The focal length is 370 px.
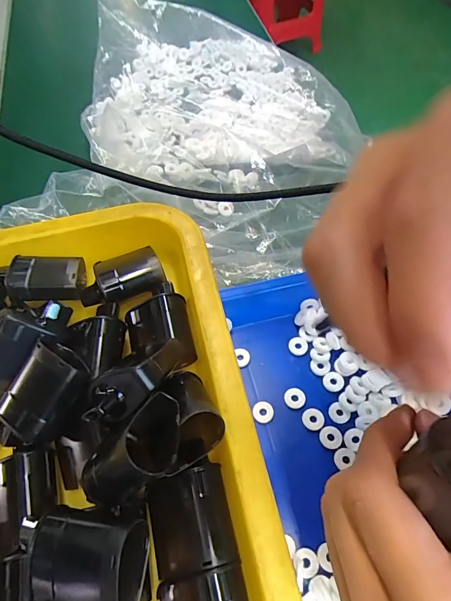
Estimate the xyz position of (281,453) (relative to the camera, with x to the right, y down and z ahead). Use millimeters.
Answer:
(35, 95, 224)

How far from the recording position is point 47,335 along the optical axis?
20.1 cm

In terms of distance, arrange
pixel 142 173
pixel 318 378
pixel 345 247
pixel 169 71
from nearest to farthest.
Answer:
pixel 345 247, pixel 318 378, pixel 142 173, pixel 169 71

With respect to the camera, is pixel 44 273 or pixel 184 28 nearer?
pixel 44 273

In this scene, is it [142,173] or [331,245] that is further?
[142,173]

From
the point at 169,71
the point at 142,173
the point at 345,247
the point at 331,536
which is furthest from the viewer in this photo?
the point at 169,71

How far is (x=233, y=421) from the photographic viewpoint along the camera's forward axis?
0.576ft

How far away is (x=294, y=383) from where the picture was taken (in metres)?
0.246

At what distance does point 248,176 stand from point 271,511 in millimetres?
286

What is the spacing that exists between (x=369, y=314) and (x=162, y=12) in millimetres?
489

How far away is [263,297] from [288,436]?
0.316ft

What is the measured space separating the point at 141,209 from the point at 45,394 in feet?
0.449

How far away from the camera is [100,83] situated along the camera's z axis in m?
0.399

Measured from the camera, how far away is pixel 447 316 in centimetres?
8.3

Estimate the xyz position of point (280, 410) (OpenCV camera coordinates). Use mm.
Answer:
(36, 72, 237)

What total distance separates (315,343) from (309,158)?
0.190 meters

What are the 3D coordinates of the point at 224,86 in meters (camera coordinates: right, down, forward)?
(-0.001, -0.243, 0.435)

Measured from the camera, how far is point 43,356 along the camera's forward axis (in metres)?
0.180

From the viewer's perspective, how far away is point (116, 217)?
25.2 cm

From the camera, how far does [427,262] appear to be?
87 mm

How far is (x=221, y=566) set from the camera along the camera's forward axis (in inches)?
5.96

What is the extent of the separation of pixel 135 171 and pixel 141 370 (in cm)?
22.9

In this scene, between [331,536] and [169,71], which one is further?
[169,71]
